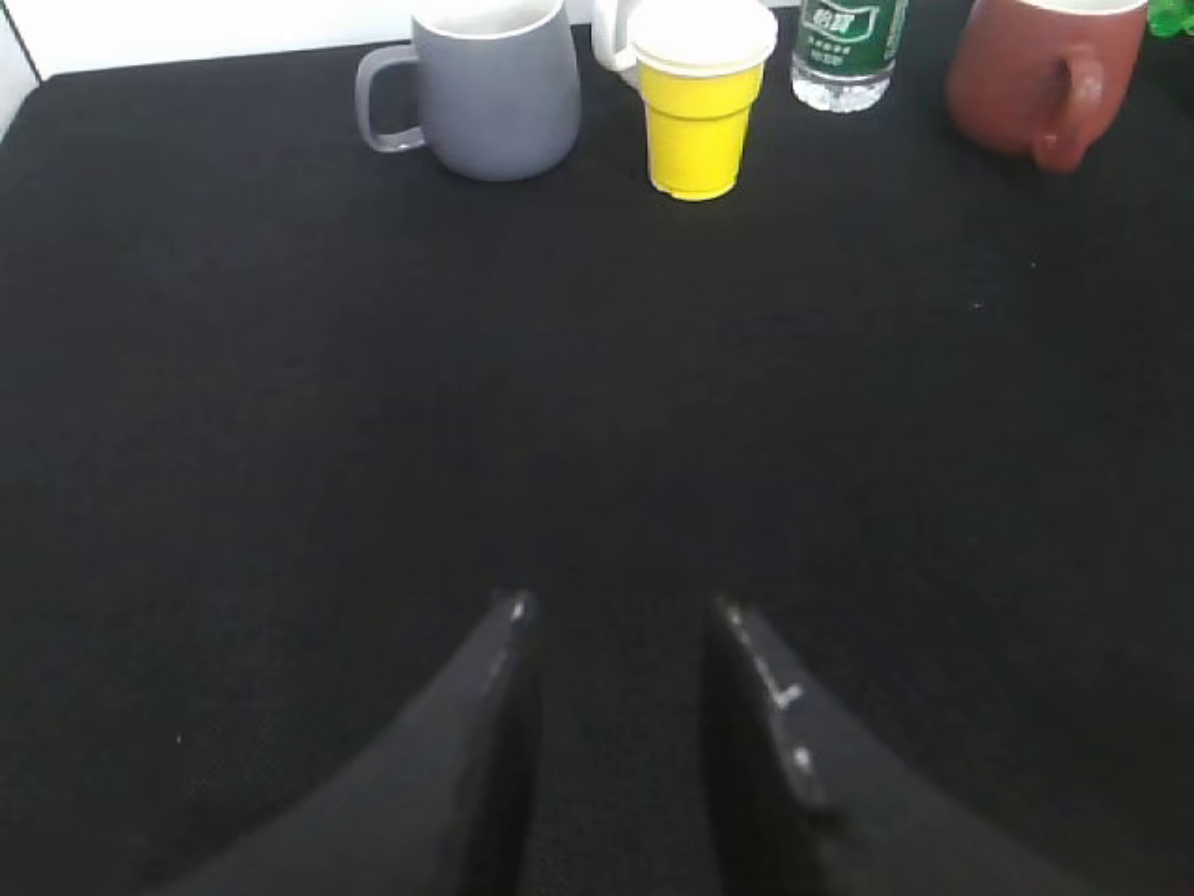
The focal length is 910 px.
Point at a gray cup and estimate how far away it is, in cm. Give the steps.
Pixel: (497, 84)
Opposite edges: (357, 90), (579, 90)
Apparent size = 579 - 357 = 222 px
Physical size ≈ 11.3 cm
Distance from the camera = focal length × physical size / apparent size = 910 × 11.3 / 222 = 46.3 cm
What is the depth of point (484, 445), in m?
0.368
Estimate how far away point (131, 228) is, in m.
0.472
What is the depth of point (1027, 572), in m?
0.322
